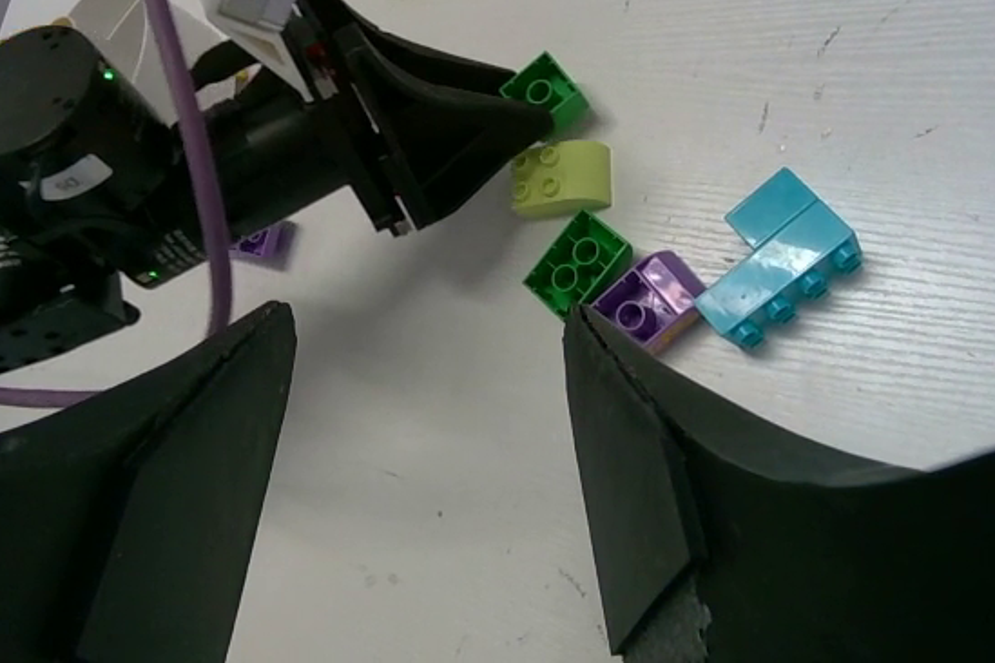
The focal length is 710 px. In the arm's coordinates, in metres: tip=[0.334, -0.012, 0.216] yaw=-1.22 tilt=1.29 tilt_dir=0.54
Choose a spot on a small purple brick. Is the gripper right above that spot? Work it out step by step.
Small purple brick: at (649, 301)
Spot straight below the gripper: (694, 412)
Offset right in the image ≈ -0.011 m
Offset up in the image ≈ 0.049 m
Image right, in the arm's axes = (cos(yaw), sin(yaw)) = (cos(-1.22), sin(-1.22)) = (0.344, -0.939)
Image up, in the arm's axes = (-sin(yaw), cos(yaw)) = (0.939, 0.344)
Move = offset right × image right + offset up × image up = -0.011 × (0.344, -0.939) + 0.049 × (0.939, 0.344) = (0.042, 0.027) m
Goal = tip + move = (0.334, -0.012) + (0.042, 0.027) = (0.376, 0.015) m
Distance to move = √(0.042² + 0.027²) = 0.050 m
Lined up (within 0.02 m)? 0.050 ≥ 0.02, so no
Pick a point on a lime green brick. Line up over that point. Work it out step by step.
Lime green brick: at (560, 178)
Spot straight below the gripper: (694, 412)
Offset right in the image ≈ -0.049 m
Offset up in the image ≈ 0.115 m
Image right, in the arm's axes = (cos(yaw), sin(yaw)) = (cos(-1.22), sin(-1.22)) = (0.344, -0.939)
Image up, in the arm's axes = (-sin(yaw), cos(yaw)) = (0.939, 0.344)
Move = offset right × image right + offset up × image up = -0.049 × (0.344, -0.939) + 0.115 × (0.939, 0.344) = (0.091, 0.086) m
Goal = tip + move = (0.334, -0.012) + (0.091, 0.086) = (0.425, 0.074) m
Distance to move = √(0.091² + 0.086²) = 0.125 m
Already lined up (within 0.02 m)? 0.125 ≥ 0.02, so no
